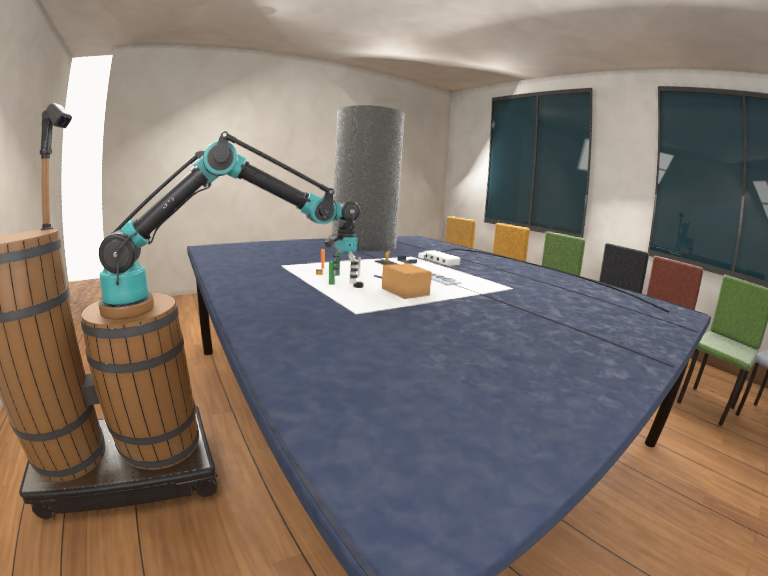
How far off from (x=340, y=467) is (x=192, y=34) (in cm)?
387.2

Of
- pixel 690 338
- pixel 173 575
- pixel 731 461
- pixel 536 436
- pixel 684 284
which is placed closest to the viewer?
pixel 536 436

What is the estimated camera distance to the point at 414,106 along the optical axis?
4.53 m

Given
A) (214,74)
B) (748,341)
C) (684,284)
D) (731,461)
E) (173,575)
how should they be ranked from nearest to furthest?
(173,575)
(731,461)
(748,341)
(684,284)
(214,74)

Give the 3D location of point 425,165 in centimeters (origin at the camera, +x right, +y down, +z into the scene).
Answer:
(57.9, -171.0, 487.9)

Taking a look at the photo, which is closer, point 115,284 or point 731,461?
point 115,284

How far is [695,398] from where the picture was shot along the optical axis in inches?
73.34

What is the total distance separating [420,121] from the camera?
464.5 cm

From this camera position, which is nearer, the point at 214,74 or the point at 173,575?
the point at 173,575

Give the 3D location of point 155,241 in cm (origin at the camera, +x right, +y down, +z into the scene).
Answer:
(-236.1, -48.0, 324.2)

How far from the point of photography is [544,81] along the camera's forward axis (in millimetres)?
3516

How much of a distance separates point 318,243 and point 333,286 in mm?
1116

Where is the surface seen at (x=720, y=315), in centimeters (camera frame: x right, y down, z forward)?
(235.7, 19.3, 178.1)

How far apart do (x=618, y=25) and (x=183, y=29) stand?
147.76 inches

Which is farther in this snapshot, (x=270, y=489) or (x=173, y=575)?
(x=270, y=489)

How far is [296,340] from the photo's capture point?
0.89 m

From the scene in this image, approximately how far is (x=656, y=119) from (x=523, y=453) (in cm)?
365.3

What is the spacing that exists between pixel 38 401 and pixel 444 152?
206.26 inches

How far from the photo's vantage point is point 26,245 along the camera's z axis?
2.287ft

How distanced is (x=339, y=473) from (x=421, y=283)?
0.92 meters

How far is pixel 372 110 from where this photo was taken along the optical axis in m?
2.01

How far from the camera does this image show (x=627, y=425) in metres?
0.56

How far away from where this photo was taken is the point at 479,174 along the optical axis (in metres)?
4.61
